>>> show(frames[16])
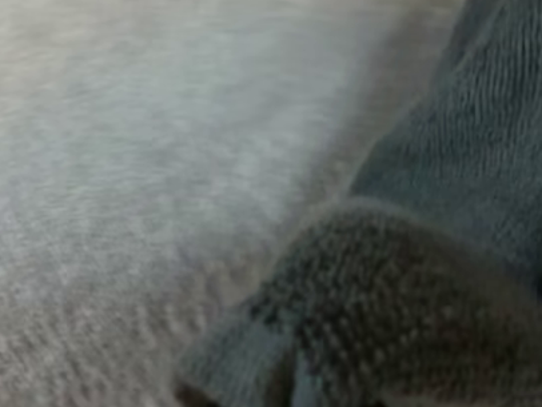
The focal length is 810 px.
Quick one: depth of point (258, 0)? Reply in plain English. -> Maybe 35.8 cm.
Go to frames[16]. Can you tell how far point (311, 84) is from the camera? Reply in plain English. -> Roughly 35.0 cm from the viewpoint.
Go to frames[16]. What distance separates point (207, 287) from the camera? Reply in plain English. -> The depth is 33.5 cm.
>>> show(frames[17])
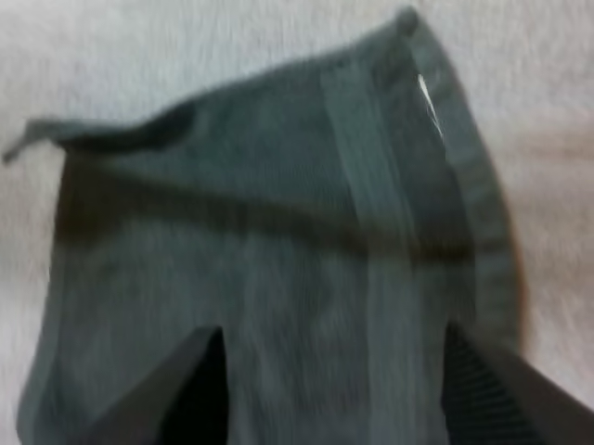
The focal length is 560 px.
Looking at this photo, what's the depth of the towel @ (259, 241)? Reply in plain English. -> Approximately 32.8 cm.
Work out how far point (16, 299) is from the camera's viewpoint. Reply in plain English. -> Approximately 38.8 cm.
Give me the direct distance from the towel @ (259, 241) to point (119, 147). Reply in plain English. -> Just about 11.8 cm.
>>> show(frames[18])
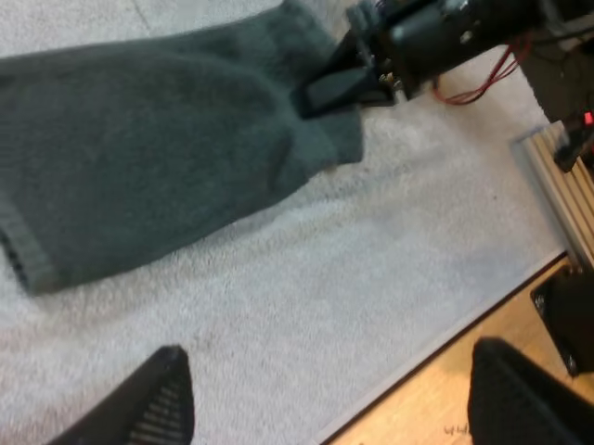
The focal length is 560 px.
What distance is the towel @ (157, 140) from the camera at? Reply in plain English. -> Estimated at 38.0 cm.
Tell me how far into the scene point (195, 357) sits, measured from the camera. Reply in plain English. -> Its depth is about 35.1 cm.
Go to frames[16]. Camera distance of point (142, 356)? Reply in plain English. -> Point (142, 356) sits about 33.0 cm away.
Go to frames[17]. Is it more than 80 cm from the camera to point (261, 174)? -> no
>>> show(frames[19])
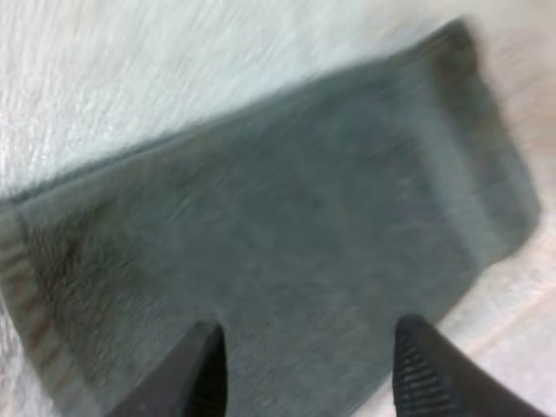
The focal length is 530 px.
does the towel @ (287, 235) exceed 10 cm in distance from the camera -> yes
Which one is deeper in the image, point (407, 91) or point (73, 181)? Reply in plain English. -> Farther: point (407, 91)
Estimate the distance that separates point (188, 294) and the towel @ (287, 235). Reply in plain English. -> Straight line: 5.3 cm.
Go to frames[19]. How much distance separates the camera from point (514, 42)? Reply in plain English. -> About 35.2 cm from the camera.
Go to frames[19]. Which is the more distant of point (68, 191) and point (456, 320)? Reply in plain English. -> Point (456, 320) is the farther one.
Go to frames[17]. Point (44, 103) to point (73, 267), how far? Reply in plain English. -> That's roughly 12.3 cm.
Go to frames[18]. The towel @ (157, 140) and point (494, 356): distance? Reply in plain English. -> ~32.6 cm
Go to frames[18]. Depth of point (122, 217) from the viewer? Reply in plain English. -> Depth: 35.2 cm.
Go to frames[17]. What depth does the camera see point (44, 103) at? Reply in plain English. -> Maybe 40.4 cm.
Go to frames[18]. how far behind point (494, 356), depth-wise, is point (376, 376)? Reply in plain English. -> About 32.5 cm further away.
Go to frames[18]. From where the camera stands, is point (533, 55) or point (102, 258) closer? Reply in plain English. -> It looks like point (102, 258) is nearer.
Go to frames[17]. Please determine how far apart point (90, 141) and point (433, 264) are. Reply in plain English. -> It comes to 23.9 cm.
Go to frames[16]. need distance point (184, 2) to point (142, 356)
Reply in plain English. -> That's roughly 15.4 cm.
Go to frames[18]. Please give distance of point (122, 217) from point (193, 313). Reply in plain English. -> It's about 7.4 cm.
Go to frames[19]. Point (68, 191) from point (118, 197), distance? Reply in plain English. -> Close to 1.8 cm.
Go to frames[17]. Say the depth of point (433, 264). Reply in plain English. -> Approximately 29.2 cm.
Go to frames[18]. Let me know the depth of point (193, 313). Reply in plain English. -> Maybe 35.9 cm.
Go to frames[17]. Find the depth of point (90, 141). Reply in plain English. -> The depth is 37.8 cm.
